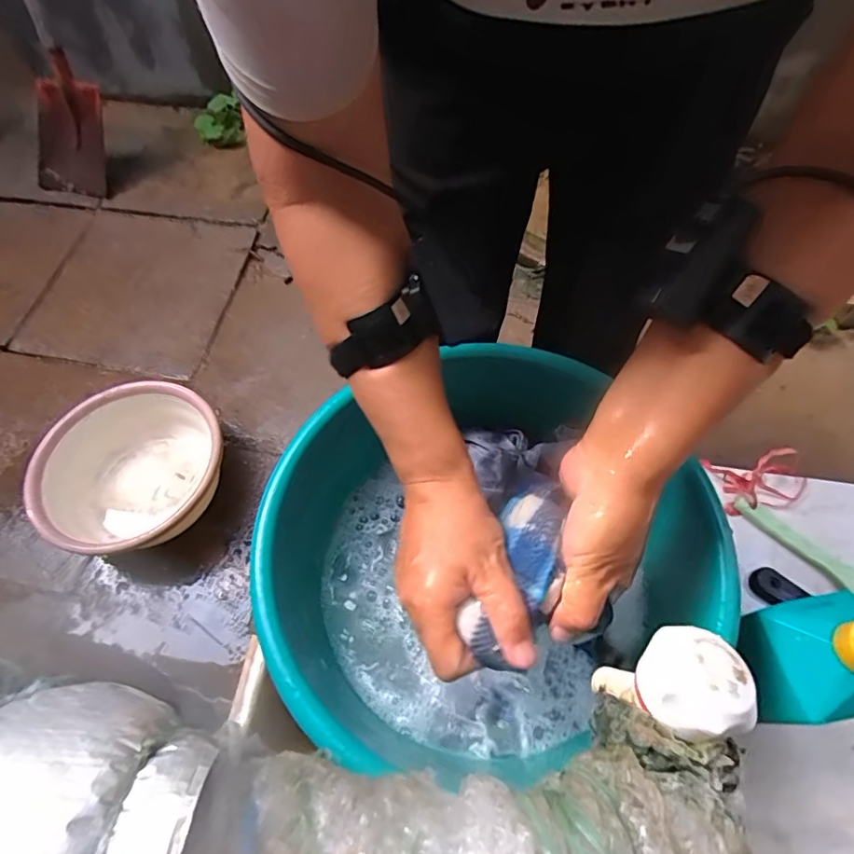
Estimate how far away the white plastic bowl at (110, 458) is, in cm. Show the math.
Endpoints: (26, 469), (220, 467)
Actual size: about 38.5 cm
Apparent size = sqrt((220 - 26)^2 + (469 - 467)^2) = 194 px
Focal length: about 520 px
Depth = focal length * actual size / apparent size = 520 * 38.5 / 194 = 103.2 cm
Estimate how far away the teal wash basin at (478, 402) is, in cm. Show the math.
Endpoints: (250, 562), (737, 562)
Actual size: about 40.9 cm
Apparent size = 737 - 250 = 487 px
Depth = focal length * actual size / apparent size = 520 * 40.9 / 487 = 43.7 cm
